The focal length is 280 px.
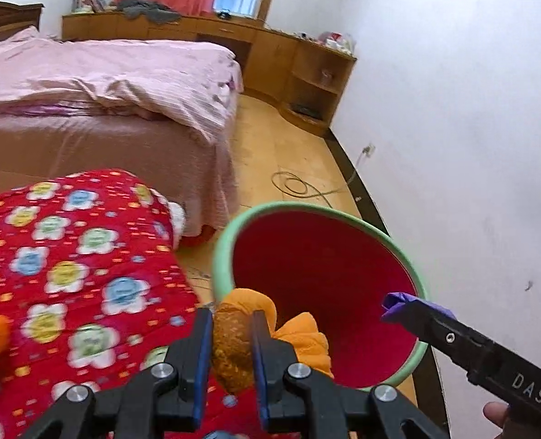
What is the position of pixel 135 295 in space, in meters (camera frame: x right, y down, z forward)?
(-0.109, 0.061, 0.205)

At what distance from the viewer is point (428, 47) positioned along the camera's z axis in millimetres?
1125

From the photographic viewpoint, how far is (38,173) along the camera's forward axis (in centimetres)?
68.6

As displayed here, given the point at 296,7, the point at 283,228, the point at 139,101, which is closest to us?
the point at 283,228

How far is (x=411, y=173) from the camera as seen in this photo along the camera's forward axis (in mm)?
1259

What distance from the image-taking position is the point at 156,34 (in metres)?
2.361

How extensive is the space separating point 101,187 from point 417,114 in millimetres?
1449

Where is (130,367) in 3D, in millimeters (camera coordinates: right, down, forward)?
(-96, 103, 159)

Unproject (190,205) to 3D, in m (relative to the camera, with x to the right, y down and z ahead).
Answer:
(-0.240, -0.045, 0.822)

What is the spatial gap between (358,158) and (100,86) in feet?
5.154

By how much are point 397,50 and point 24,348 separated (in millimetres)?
2010

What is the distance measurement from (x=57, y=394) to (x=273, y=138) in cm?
212.7

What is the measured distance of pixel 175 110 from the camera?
2.246 ft

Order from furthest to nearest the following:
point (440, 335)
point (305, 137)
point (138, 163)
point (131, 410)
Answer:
point (305, 137), point (138, 163), point (440, 335), point (131, 410)

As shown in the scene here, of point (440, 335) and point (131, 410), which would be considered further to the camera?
point (440, 335)

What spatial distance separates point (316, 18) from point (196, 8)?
1348 millimetres

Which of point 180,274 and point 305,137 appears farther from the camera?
point 305,137

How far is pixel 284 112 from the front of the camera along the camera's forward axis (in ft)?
8.471

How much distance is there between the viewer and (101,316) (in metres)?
0.180

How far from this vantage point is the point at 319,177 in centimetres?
182.5

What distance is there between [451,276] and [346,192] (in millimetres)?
990

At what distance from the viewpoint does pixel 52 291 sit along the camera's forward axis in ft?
0.583

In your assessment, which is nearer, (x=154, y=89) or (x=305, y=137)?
(x=154, y=89)
